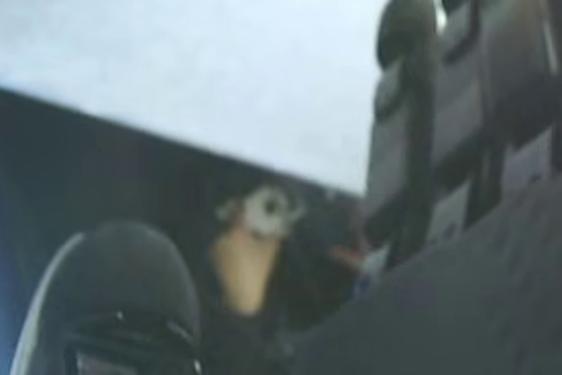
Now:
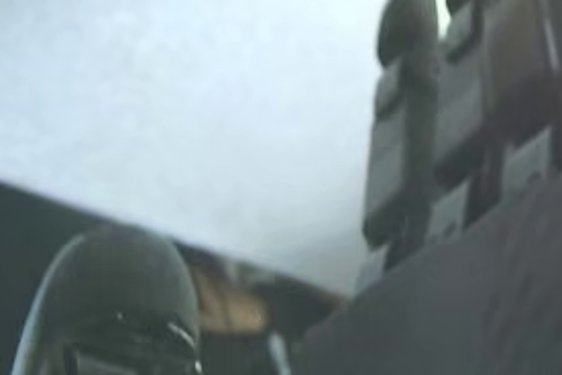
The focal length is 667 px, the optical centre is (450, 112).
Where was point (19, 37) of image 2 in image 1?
out of view
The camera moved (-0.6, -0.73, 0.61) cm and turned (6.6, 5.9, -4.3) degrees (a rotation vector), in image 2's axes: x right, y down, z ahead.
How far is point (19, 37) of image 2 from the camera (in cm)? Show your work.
Same point in image 1: out of view, so can't triangulate
Depth ≈ 21.7 cm
